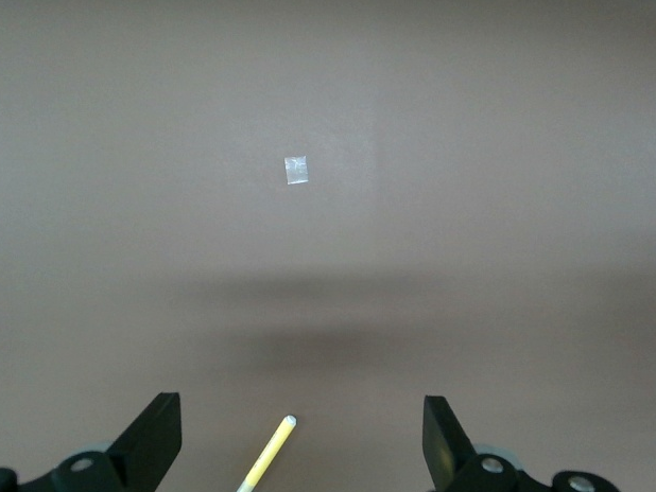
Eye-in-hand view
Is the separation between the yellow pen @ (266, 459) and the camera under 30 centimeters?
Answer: No.
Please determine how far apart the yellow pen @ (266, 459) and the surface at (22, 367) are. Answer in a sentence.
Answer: The actual distance between the yellow pen @ (266, 459) and the surface at (22, 367) is close to 31.2 centimeters.
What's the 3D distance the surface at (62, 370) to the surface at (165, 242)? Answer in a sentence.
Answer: Between the surface at (62, 370) and the surface at (165, 242), the distance is 20.2 centimeters.
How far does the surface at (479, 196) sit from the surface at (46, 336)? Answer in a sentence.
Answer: Measured in 3D, the distance from the surface at (46, 336) to the surface at (479, 196) is 53.6 centimeters.
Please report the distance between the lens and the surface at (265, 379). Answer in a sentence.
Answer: The surface at (265, 379) is at a depth of 49.5 centimeters.
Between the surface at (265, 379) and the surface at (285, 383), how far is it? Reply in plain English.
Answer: Straight-line distance, the surface at (285, 383) to the surface at (265, 379): 2.4 centimeters.
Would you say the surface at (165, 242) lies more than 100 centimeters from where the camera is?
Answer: No.
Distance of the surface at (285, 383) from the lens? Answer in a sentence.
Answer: The depth of the surface at (285, 383) is 49.6 centimeters.
